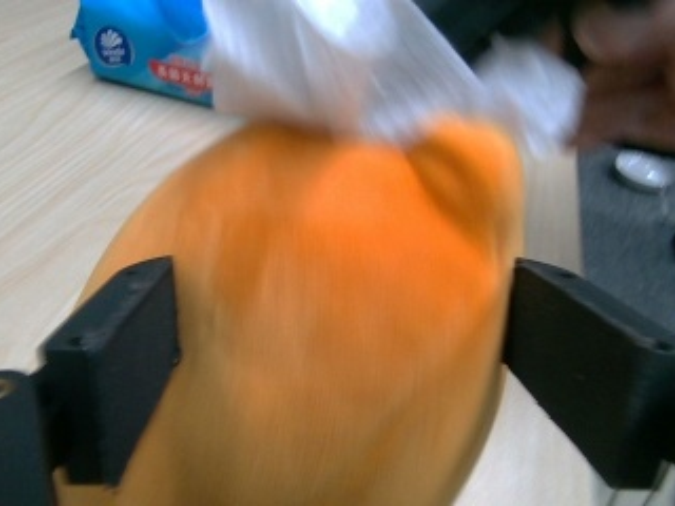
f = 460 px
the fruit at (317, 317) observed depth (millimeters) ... 83
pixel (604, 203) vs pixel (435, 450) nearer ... pixel (435, 450)
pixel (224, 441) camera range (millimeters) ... 82
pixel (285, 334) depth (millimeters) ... 83
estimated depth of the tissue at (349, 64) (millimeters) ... 87
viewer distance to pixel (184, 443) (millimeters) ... 84
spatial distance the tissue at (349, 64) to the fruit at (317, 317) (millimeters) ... 48
